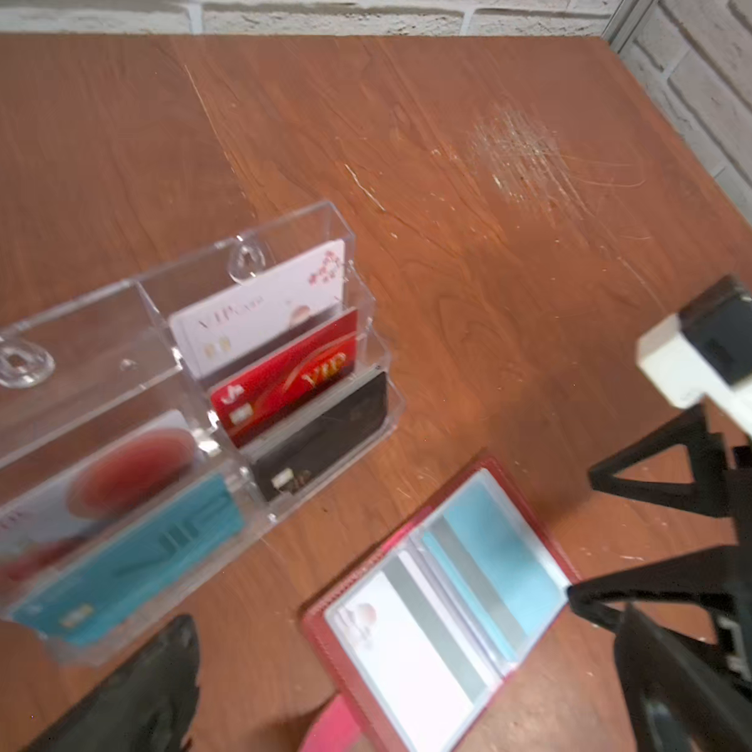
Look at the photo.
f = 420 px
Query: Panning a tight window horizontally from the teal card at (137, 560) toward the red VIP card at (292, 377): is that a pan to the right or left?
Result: right
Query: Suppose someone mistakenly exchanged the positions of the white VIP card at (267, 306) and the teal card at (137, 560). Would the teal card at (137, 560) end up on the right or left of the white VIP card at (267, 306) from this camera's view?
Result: right
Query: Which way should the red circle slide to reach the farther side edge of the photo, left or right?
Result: right
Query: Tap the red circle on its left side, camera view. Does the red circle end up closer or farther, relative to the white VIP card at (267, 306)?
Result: closer
